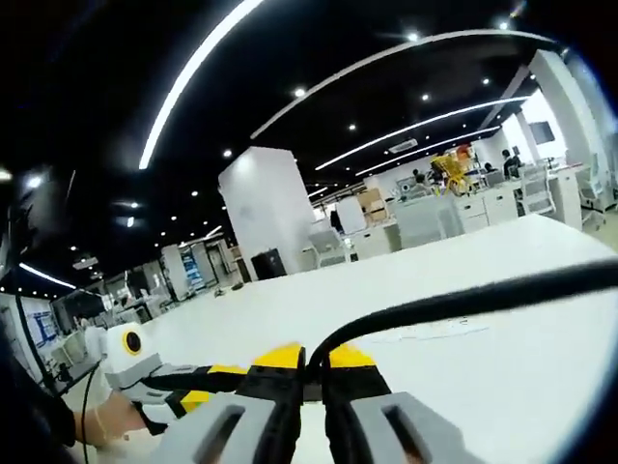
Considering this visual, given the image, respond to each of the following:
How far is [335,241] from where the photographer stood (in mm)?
2524

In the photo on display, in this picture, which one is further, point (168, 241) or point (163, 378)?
point (168, 241)

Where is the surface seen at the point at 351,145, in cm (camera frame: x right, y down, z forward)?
(95.5, -247.4, 453.4)

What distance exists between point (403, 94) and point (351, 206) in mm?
2595

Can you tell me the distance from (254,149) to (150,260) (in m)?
4.564

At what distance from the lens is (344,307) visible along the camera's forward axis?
1.715ft

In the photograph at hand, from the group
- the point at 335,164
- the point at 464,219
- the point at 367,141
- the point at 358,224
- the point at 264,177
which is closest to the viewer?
the point at 464,219

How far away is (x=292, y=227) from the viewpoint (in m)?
3.037

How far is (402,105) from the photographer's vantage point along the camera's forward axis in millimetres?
3072

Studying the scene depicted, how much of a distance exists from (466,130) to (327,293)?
22.854 ft

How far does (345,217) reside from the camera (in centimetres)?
237.3

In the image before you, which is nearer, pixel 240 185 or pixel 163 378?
pixel 163 378

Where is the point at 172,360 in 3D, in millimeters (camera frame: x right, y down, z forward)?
(-440, 359, 457)

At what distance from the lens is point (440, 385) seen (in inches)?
6.64

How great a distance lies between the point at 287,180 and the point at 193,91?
2.061 meters

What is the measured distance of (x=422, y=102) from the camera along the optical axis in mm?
2965

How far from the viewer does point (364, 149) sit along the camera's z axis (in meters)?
4.516
